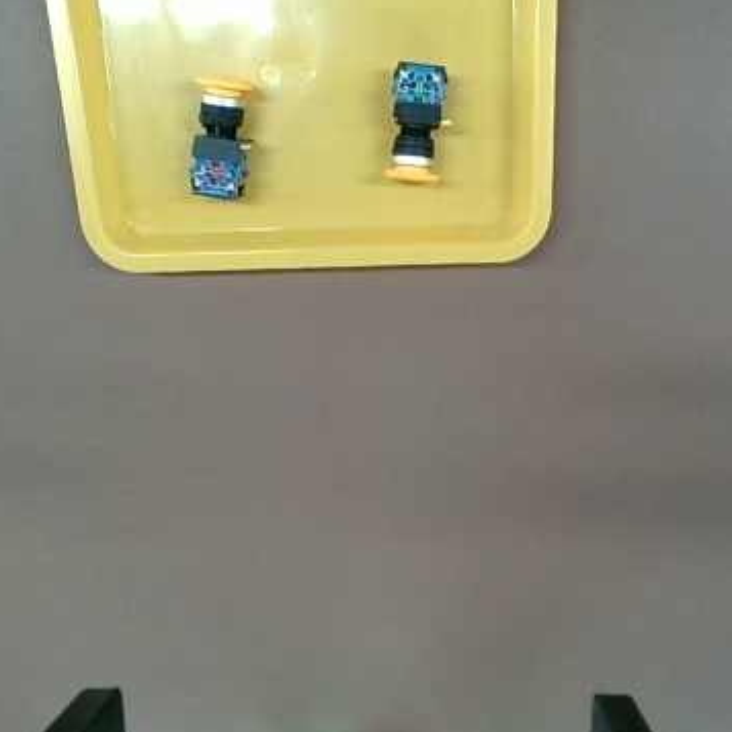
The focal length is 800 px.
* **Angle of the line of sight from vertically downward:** 16°
